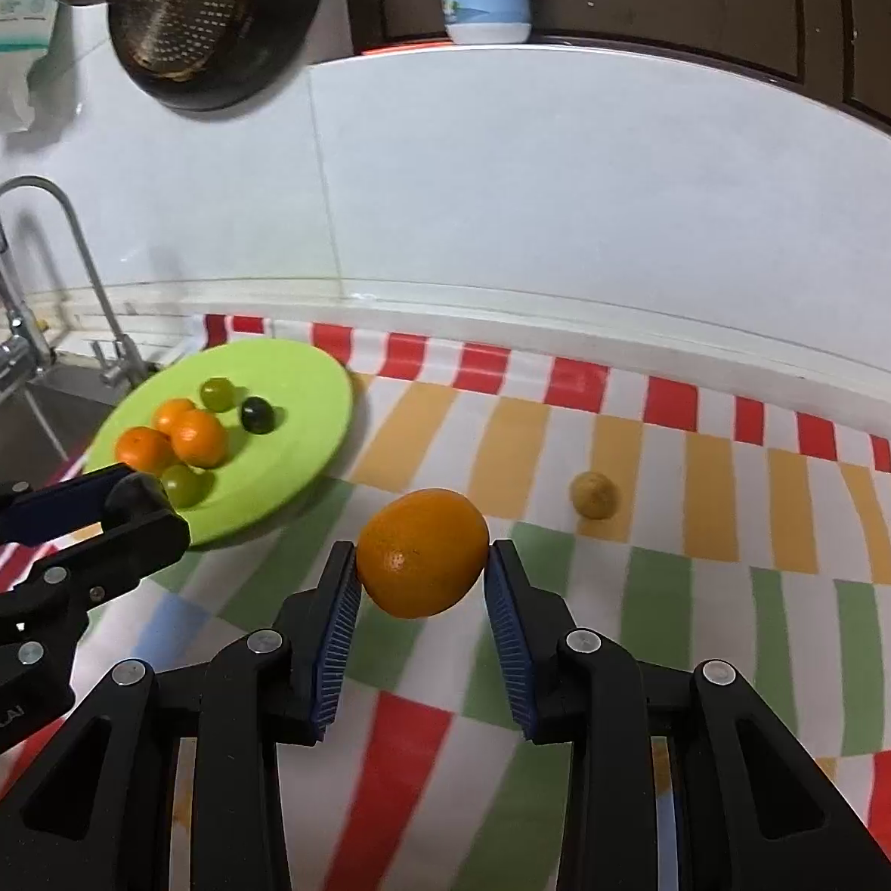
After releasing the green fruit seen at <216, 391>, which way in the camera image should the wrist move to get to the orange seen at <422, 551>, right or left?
Right.
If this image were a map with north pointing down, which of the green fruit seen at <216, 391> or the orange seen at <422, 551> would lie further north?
The orange.
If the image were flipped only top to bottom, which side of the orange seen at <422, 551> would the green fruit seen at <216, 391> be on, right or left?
Left.
